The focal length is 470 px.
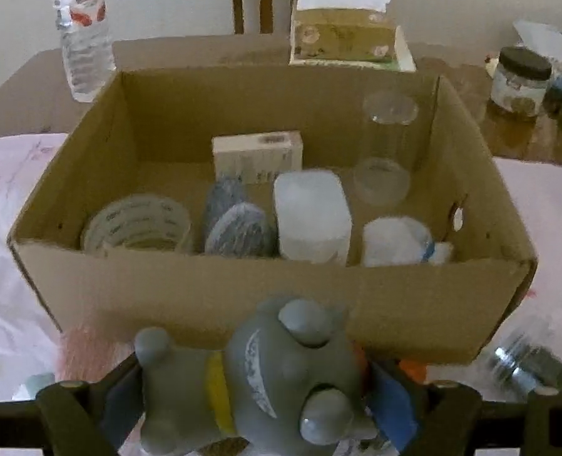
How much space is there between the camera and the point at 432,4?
4.021ft

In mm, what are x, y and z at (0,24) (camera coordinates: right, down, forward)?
(-953, -722, 1287)

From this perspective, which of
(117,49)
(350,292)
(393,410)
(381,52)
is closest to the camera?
(393,410)

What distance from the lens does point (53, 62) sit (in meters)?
0.671

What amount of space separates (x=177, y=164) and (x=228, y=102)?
87 mm

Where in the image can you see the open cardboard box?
(278,296)

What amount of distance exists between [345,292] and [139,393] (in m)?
0.133

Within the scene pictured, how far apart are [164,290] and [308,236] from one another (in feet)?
0.287

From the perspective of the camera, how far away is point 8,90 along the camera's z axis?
1.997ft

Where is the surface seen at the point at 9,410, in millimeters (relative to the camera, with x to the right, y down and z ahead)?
(-57, 38, 80)

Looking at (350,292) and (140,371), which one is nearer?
(140,371)

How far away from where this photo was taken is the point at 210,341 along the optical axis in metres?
0.279

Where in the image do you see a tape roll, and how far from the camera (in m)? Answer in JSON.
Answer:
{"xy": [137, 224], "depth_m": 0.359}

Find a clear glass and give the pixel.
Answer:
[388, 124]

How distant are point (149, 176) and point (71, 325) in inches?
7.47

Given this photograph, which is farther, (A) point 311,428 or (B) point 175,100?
(B) point 175,100

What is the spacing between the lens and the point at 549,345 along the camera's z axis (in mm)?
300

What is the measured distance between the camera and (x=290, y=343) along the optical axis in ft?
0.421

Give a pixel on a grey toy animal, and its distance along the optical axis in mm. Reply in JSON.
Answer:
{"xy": [266, 380], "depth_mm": 121}

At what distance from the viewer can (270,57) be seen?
0.638m

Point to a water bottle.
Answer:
[81,18]

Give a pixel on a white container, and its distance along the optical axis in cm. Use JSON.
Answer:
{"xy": [313, 215], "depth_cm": 28.0}

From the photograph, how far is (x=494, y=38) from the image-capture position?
4.168ft
